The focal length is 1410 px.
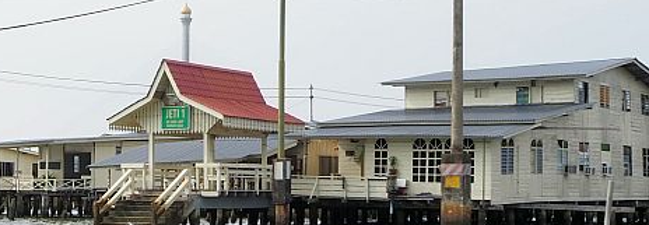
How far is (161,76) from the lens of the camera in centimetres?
4490

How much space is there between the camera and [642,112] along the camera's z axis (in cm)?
5462

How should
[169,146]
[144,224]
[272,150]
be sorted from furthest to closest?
[169,146], [272,150], [144,224]

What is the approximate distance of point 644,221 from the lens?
54191mm

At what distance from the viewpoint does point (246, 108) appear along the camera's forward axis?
1806 inches

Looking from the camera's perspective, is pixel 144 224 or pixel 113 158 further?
pixel 113 158

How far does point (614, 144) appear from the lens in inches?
2031

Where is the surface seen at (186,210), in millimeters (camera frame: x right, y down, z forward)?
(-4187, 2974, 42831)

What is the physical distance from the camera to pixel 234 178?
148 feet

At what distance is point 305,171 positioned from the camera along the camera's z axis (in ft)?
162

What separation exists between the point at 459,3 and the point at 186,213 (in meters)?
13.2

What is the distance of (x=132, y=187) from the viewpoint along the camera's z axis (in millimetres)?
45471

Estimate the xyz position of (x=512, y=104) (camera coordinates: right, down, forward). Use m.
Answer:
(6.79, -0.31, 51.04)

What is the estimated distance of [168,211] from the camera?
140ft

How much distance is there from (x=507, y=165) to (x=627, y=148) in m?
9.19

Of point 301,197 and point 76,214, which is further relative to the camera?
point 76,214

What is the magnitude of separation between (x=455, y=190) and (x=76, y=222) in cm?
2461

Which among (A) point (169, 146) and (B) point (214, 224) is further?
(A) point (169, 146)

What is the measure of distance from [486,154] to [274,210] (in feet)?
22.6

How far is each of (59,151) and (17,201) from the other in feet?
34.8

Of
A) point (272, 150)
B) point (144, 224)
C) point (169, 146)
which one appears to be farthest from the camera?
point (169, 146)

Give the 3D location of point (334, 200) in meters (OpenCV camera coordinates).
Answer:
(0.34, 2.86, 45.82)

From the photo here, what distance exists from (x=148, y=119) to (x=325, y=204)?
6.39m
